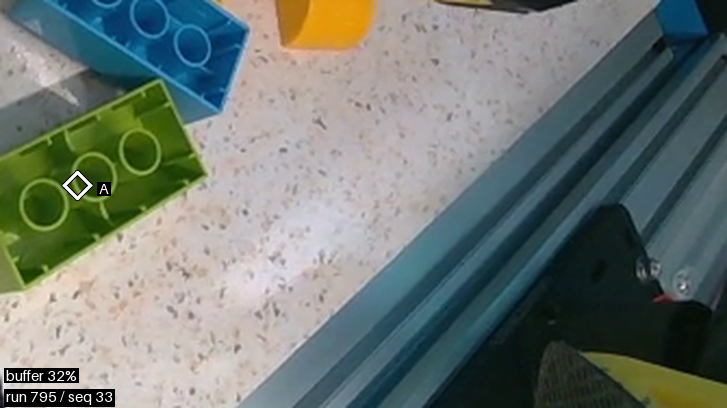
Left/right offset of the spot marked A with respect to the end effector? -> Left by 5 centimeters
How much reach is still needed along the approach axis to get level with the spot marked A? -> 11 centimeters
